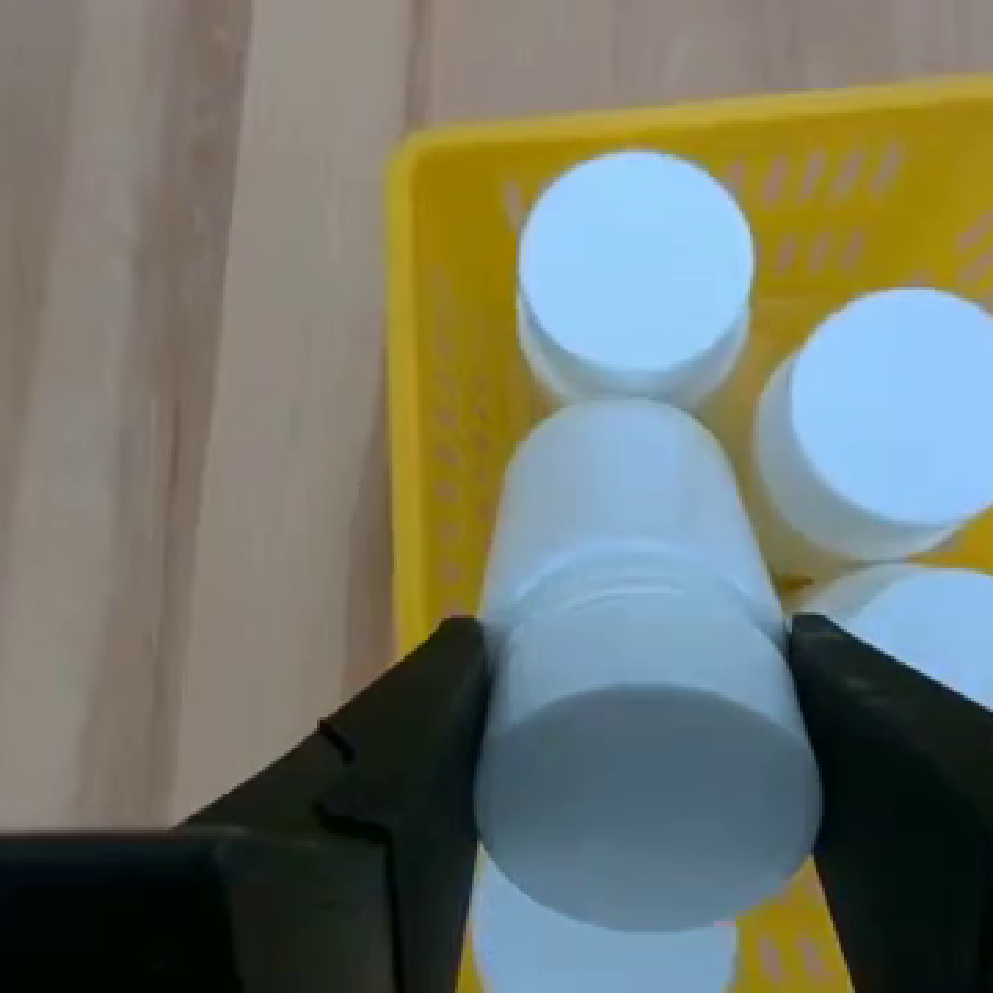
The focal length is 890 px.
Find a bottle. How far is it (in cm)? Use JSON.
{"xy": [608, 205], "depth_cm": 13.6}
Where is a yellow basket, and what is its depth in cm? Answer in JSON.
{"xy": [889, 180], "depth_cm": 16.8}
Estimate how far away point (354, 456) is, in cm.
20.4
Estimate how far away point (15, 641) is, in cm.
20.3
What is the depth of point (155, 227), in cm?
21.8
